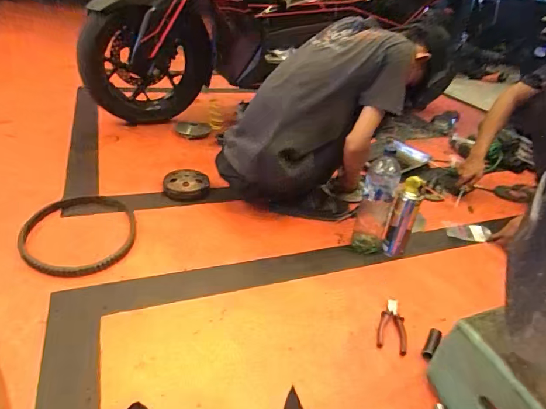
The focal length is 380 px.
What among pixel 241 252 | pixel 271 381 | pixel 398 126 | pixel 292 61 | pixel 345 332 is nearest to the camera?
pixel 271 381

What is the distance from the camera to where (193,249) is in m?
1.045

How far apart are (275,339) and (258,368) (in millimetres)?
82

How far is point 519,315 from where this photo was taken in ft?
2.047

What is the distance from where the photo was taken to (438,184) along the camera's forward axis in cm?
163.7

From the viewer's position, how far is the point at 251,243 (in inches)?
42.79

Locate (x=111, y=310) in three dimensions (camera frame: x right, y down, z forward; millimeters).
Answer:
(-363, 239, 859)

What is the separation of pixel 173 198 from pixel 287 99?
1.675ft

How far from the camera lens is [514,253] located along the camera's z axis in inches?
24.75

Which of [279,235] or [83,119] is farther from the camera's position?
[83,119]

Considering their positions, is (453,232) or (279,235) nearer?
(279,235)

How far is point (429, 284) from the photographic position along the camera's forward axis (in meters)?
1.041

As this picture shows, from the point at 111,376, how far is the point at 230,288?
0.331 m

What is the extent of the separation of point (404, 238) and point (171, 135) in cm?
109.4

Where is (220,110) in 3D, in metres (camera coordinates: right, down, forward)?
(-0.298, -0.529, 2.150)

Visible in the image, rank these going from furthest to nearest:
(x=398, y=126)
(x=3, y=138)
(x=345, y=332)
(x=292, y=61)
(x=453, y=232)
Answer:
(x=398, y=126)
(x=3, y=138)
(x=453, y=232)
(x=292, y=61)
(x=345, y=332)

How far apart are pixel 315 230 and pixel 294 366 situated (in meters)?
0.493

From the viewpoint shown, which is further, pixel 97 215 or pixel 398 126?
pixel 398 126

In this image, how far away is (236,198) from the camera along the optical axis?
1301 millimetres

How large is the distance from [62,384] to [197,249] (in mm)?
442

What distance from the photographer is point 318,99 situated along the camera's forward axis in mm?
1114

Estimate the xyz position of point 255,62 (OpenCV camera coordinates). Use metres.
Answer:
(-0.082, -0.652, 1.748)

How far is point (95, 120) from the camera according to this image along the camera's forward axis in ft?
5.626
